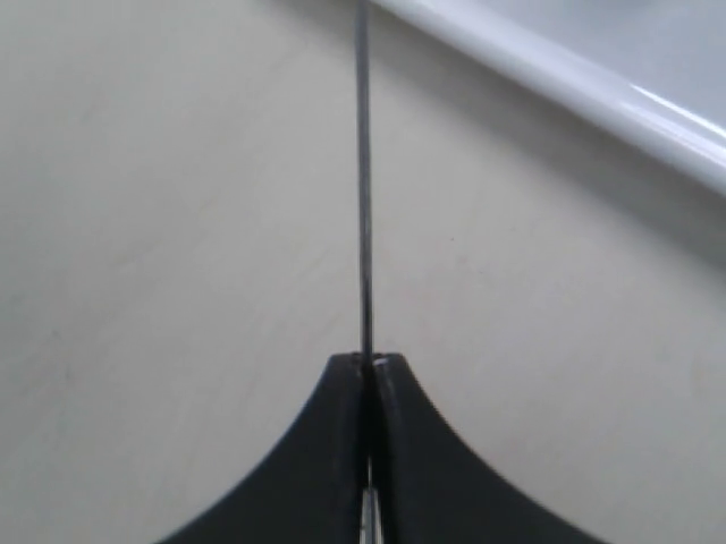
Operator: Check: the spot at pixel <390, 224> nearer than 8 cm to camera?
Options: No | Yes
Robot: No
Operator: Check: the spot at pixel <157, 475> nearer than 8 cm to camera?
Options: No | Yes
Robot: No
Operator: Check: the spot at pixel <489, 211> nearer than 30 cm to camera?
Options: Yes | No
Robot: Yes
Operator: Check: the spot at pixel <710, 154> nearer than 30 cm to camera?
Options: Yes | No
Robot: Yes
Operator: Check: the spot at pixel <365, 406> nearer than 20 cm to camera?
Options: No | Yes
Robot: Yes
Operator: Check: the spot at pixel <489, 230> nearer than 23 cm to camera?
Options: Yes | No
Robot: Yes
